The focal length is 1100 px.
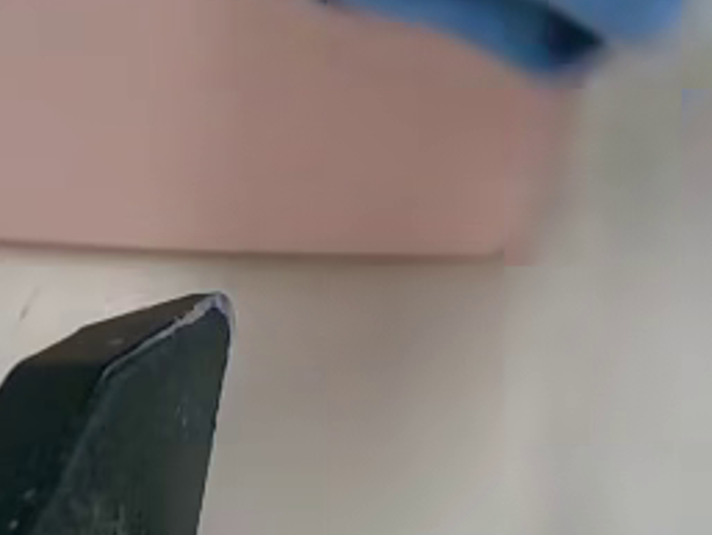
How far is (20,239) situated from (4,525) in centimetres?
29.3

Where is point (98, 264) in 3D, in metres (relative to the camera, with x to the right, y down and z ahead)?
(-0.076, -0.001, 0.342)

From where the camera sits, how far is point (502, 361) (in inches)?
11.67

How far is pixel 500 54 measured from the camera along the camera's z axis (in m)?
0.18

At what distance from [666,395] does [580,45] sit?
0.13 metres

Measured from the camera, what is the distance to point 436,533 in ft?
0.86

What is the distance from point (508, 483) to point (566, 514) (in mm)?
17

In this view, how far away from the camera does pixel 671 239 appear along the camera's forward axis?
0.32 m

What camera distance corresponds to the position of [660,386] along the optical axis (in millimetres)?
284

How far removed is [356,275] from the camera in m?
0.32

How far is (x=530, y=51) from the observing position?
0.603 feet

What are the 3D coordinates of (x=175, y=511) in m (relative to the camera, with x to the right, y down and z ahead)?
(-0.014, 0.019, 0.089)

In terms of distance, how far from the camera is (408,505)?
0.27 metres

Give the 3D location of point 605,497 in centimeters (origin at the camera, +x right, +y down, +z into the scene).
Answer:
(6.1, 5.6, 26.4)

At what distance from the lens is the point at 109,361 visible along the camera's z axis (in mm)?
79
